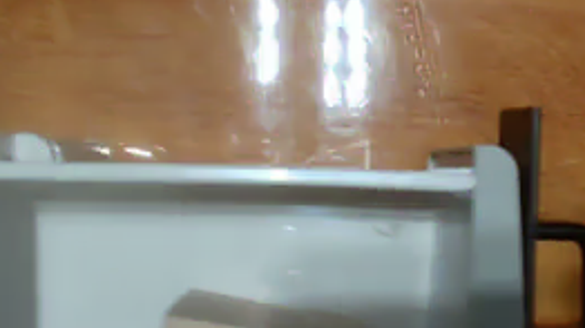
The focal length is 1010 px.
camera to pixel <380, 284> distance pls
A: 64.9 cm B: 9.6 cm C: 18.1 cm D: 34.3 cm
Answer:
D
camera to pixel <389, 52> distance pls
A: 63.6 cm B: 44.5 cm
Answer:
B
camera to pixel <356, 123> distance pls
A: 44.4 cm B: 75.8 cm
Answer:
A
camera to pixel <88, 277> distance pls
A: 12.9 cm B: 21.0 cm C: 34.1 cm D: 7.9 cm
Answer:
C
